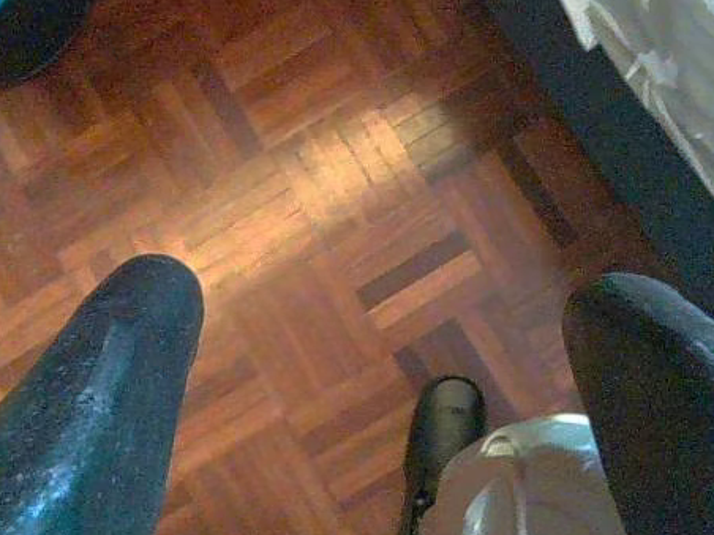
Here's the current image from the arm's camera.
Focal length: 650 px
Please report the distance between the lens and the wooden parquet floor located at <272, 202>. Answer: 68.7 centimetres
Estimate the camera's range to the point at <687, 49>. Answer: 40.7 centimetres
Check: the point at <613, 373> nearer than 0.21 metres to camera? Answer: Yes
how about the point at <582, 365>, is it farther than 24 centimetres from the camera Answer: No
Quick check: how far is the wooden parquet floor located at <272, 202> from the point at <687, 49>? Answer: 41.6 centimetres
